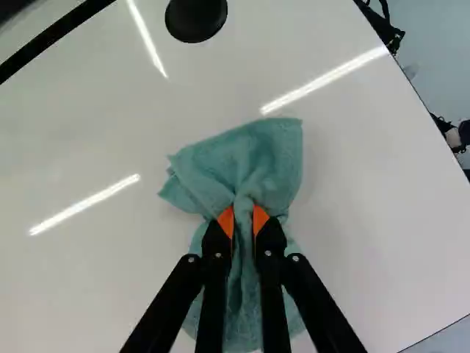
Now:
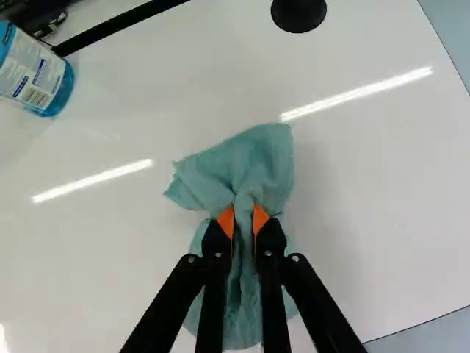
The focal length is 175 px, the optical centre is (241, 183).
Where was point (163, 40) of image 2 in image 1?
[58, 61]
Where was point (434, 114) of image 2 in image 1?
[362, 100]
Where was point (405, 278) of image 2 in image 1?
[345, 296]
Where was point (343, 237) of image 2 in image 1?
hidden
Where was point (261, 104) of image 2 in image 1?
[166, 117]
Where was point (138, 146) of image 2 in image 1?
[44, 183]
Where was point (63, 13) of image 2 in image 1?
out of view
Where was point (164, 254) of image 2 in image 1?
[84, 298]
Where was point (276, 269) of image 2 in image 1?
on the gripper
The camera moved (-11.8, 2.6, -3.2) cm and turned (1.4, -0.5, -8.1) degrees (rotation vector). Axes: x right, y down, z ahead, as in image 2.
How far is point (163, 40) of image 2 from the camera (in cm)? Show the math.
Same point in image 1: (58, 61)
Lens distortion: too large to triangulate
Estimated depth ≈ 29.8 cm
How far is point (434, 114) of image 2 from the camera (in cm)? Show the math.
Same point in image 1: (362, 100)
Lens distortion: too large to triangulate
Estimated depth ≈ 24.4 cm
